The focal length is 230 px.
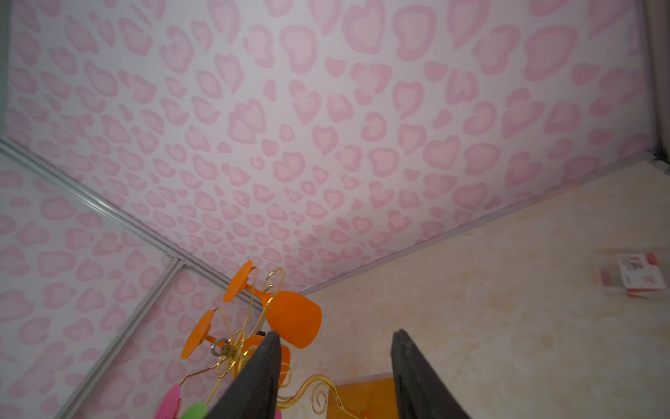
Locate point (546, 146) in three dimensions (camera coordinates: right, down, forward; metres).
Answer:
(0.406, -0.114, 0.445)

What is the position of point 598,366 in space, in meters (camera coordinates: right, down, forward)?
(0.343, 0.188, 0.301)

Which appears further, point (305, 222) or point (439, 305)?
point (305, 222)

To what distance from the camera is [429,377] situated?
0.07 m

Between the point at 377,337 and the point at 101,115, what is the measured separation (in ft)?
2.77

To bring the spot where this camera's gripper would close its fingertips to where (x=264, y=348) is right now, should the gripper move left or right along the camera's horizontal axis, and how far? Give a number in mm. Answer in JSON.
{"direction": "left", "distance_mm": 23}

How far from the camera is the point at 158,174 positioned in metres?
0.67

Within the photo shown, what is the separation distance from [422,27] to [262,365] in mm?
464

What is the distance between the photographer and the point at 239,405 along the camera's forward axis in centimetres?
6.1

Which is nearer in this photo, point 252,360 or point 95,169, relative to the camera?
point 252,360

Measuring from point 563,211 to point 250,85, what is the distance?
2.126 ft

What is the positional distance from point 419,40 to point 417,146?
0.18m

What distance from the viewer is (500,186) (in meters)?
0.51

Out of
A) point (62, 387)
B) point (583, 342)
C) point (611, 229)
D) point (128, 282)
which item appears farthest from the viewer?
point (128, 282)

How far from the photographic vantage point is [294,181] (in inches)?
23.80

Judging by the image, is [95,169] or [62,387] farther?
[95,169]

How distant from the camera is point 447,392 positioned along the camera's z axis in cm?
6.4

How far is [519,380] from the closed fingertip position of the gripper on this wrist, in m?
0.41

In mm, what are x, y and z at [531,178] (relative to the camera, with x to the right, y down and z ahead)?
(415, -63, 488)

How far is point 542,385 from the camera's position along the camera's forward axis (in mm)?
325

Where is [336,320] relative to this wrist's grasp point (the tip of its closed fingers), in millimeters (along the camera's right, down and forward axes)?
(10, 245, 582)

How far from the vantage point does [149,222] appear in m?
0.81

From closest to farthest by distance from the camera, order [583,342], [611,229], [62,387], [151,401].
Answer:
[583,342], [611,229], [62,387], [151,401]

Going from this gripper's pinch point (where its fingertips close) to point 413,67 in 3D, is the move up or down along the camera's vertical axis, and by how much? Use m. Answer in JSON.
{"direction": "up", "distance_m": 0.283}

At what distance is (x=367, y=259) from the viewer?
0.74 m

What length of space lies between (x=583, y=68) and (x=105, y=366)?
1.20 metres

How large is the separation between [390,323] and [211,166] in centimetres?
58.6
